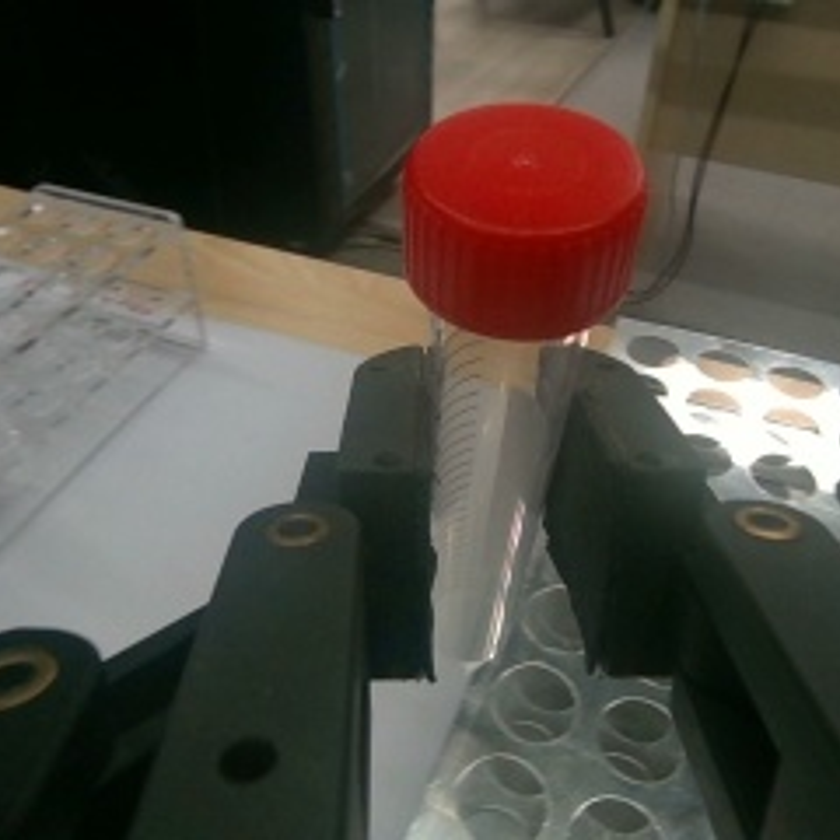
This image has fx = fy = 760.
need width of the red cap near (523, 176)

My estimate is 1.8 centimeters.

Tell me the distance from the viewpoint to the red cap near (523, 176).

6.1 centimeters.

